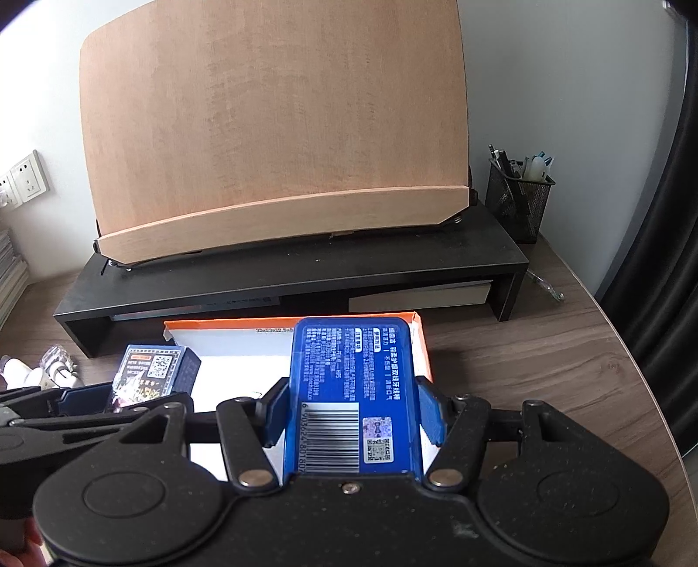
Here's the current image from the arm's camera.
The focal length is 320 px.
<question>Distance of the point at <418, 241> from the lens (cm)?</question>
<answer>Looks like 28.3 centimeters.</answer>
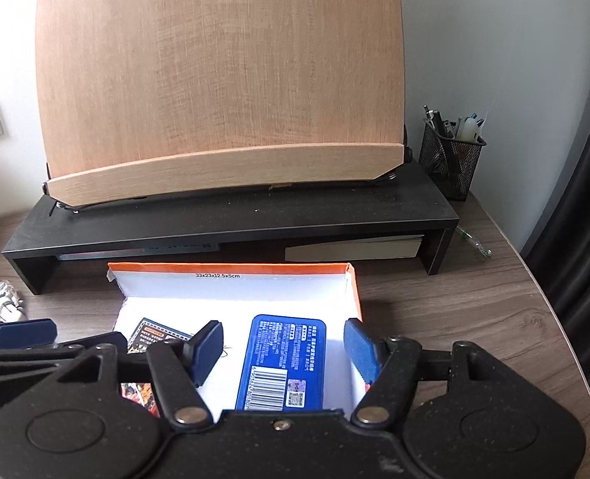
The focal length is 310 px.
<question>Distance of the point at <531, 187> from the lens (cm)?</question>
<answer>Looks like 51.3 centimeters.</answer>
